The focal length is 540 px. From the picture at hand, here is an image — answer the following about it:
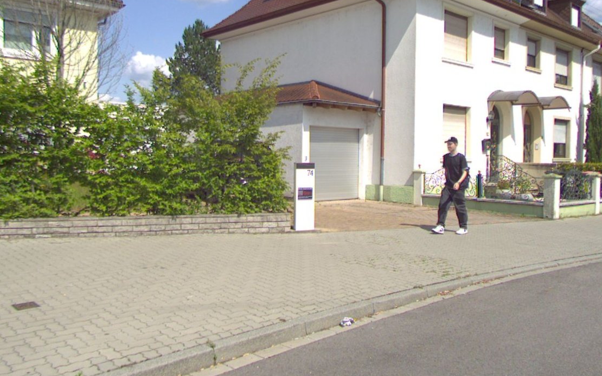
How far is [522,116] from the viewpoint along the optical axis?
66.2 feet

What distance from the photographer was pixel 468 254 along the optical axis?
27.3ft

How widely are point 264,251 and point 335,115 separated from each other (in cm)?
890

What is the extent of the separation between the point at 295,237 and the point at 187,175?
2.03 meters

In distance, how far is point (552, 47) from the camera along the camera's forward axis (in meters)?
21.7

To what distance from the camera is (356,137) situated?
1678cm

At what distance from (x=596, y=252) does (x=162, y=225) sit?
7020mm

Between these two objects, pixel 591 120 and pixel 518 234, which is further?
pixel 591 120

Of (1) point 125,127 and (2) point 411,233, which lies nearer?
(1) point 125,127

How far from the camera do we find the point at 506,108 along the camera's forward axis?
64.3 feet

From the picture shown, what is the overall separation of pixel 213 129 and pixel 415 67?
857 centimetres

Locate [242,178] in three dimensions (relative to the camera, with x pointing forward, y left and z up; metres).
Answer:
(9.44, 1.05, 0.16)

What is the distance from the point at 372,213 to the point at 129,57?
22.4 feet

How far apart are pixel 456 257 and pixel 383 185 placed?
8382 millimetres

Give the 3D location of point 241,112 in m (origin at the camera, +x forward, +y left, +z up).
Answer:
(9.17, 1.04, 1.24)

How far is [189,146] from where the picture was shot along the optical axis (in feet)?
29.3

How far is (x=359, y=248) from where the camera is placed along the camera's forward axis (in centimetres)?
811

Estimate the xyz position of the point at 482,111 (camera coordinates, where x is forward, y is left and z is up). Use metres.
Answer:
(18.15, -5.94, 2.43)

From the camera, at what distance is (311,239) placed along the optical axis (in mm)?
8802

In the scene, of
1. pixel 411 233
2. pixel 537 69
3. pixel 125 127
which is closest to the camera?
pixel 125 127

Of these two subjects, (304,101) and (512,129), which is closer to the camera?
(304,101)

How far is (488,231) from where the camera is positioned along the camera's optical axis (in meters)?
10.5

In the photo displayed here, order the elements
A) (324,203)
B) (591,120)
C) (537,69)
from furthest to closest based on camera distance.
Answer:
(591,120) → (537,69) → (324,203)
